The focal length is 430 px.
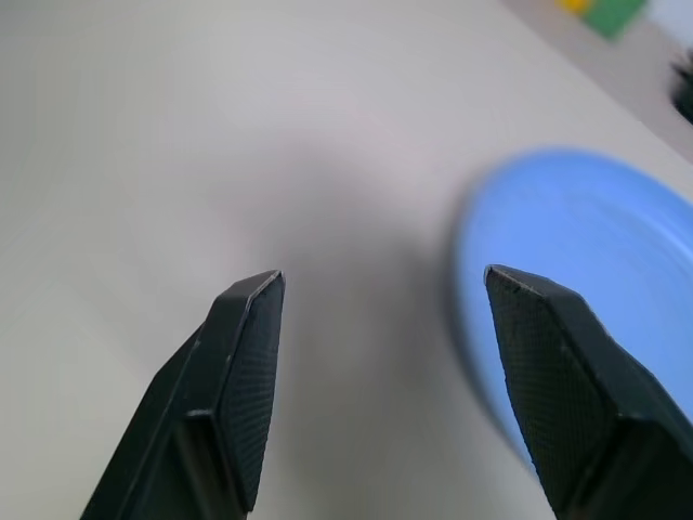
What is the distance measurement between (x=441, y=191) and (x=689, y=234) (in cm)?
15.4

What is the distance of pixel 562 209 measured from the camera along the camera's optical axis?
233 mm

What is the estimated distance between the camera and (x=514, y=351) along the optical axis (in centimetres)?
8.6

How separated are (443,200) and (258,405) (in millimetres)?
156

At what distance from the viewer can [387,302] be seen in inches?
6.60

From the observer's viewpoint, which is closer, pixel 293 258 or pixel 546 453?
pixel 546 453

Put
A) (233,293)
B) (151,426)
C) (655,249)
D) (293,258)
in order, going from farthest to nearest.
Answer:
(655,249) > (293,258) > (233,293) > (151,426)

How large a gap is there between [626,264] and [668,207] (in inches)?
1.84

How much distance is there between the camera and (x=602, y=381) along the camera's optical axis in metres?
0.060

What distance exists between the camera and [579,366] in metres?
0.063

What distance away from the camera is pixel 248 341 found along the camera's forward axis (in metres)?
0.072

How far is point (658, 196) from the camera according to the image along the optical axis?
24.5cm

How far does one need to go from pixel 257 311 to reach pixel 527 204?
0.186 m

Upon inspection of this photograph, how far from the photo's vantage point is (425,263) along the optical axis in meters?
0.184

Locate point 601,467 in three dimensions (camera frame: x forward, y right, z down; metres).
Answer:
(0.061, 0.038, 0.030)

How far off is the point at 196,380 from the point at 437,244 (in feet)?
0.479

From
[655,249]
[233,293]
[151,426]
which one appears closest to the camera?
[151,426]

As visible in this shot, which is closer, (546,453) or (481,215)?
(546,453)

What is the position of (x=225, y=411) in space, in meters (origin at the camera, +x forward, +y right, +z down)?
(0.063, -0.017, 0.022)

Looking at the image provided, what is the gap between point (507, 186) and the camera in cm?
21.9

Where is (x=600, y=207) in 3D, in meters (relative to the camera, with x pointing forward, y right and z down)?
(0.247, 0.151, -0.030)

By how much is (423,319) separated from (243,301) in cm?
10.6

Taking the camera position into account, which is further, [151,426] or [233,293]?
[233,293]
